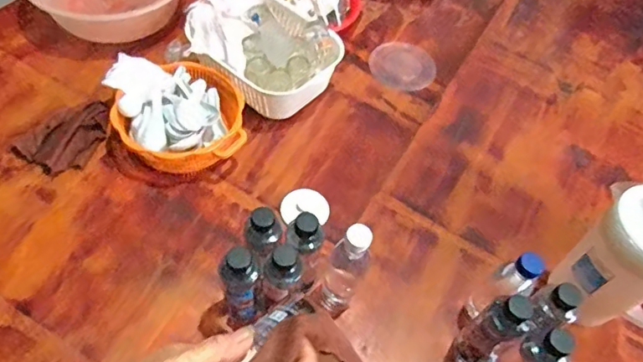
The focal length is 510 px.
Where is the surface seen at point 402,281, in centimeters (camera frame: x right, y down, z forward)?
(13.0, 16.1, 81.3)

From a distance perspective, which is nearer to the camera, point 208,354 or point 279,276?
point 208,354

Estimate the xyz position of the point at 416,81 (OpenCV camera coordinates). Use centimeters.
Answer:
(20.4, -21.3, 108.7)

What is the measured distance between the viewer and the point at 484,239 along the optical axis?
842 millimetres

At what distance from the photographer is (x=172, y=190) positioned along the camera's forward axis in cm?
87.9

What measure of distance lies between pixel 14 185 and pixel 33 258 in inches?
5.77

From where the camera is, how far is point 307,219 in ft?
2.20

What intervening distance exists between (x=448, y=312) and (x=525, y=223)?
232 millimetres

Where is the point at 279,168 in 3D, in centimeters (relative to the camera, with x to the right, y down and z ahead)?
(-7.7, -2.2, 92.3)

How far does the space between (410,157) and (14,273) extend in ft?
2.24

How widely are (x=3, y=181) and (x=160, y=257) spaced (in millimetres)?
305

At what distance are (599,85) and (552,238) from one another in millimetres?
458

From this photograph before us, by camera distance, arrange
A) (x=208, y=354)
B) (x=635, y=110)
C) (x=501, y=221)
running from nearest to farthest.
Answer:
(x=208, y=354) < (x=501, y=221) < (x=635, y=110)

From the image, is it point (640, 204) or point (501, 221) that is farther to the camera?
point (501, 221)

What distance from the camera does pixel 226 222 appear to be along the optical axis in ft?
2.79

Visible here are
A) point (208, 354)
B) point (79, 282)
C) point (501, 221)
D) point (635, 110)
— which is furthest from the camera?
point (635, 110)

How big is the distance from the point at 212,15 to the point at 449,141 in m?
0.52

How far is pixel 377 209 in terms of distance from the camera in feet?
2.87

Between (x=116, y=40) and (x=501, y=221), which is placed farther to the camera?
(x=116, y=40)

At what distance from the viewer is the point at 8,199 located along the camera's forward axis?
0.84 metres

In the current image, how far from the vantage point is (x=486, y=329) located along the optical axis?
0.68m

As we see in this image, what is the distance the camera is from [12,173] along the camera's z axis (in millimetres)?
859

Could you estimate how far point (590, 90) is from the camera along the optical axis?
1.11 meters
